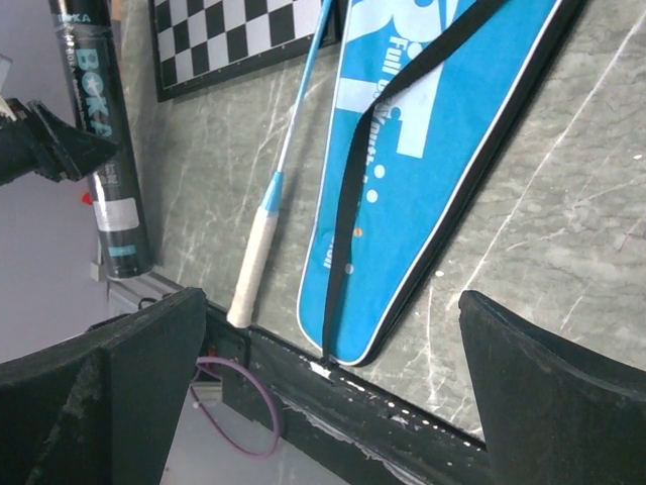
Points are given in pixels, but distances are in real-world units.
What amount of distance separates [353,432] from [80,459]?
42.9 cm

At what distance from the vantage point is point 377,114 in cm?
39.4

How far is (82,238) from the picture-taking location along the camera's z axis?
0.777 meters

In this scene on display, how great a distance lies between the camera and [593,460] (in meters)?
0.065

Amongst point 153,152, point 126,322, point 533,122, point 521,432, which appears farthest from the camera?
point 153,152

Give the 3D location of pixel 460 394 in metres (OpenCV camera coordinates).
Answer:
(0.123, 0.135, 0.383)

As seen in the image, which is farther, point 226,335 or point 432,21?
point 226,335

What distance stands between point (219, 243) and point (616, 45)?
1.562 ft

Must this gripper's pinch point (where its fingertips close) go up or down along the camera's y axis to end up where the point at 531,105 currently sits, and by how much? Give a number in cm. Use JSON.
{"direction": "up", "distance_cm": 12.0}

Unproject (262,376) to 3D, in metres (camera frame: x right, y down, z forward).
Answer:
(-0.076, 0.170, 0.563)

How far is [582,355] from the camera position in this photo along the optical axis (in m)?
0.086

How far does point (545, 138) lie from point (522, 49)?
67 millimetres

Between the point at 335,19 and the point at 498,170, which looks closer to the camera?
the point at 498,170

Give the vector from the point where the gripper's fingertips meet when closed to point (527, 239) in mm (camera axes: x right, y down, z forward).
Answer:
(156, -20, 180)

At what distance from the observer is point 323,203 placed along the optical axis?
1.452 ft

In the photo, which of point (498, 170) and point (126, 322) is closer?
point (126, 322)

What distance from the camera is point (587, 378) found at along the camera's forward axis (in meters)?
0.071

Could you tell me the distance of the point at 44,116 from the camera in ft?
1.704

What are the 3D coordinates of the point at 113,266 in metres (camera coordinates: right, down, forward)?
(-0.308, 0.035, 0.660)

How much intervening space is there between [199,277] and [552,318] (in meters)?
0.468

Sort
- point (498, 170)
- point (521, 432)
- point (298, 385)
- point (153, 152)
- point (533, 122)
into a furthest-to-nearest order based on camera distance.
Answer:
point (153, 152) > point (298, 385) > point (498, 170) > point (533, 122) > point (521, 432)

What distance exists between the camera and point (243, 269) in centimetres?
52.3

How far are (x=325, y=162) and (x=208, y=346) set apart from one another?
1.071 ft

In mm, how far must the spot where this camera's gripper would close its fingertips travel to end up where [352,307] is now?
290

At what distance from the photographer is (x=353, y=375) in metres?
0.470

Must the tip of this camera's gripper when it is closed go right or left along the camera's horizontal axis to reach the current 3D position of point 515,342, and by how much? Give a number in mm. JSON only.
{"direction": "right", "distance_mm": 40}

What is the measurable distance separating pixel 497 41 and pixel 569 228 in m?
0.149
